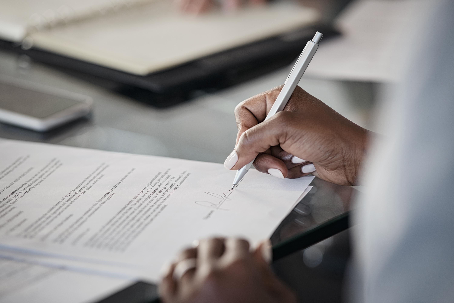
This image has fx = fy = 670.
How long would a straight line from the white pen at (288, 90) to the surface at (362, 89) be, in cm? 20.4
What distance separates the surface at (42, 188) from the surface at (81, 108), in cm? 15.4
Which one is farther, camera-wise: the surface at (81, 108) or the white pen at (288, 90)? surface at (81, 108)
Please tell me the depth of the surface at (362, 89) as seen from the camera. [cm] 68.7
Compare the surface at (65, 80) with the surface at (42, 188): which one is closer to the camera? surface at (42, 188)
